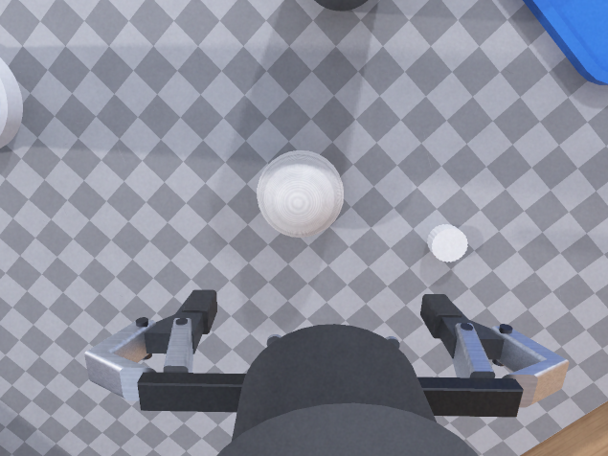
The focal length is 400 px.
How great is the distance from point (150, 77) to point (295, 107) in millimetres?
120

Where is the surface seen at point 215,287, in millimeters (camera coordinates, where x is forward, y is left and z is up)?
(366, 82, -56)

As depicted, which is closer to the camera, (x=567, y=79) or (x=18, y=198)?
(x=567, y=79)

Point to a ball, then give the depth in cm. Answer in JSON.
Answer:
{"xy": [300, 193], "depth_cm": 27.3}

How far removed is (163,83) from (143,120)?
0.035m

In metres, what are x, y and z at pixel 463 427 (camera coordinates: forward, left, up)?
(0.395, -0.159, -0.199)

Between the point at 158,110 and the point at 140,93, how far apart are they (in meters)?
0.019

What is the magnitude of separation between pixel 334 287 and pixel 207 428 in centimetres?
20.7

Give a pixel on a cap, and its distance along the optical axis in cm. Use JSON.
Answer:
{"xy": [447, 242], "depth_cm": 33.1}

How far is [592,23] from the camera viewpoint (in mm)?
296

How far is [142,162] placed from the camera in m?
0.339

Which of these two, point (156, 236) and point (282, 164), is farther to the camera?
point (156, 236)

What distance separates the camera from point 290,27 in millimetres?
307

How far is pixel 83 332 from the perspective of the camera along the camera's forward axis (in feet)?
1.263

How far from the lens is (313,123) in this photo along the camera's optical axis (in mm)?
325

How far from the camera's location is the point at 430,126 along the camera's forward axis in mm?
322

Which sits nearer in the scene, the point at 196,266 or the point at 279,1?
the point at 279,1

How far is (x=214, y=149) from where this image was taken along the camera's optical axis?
33.4 cm

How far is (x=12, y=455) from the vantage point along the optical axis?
16.91 inches
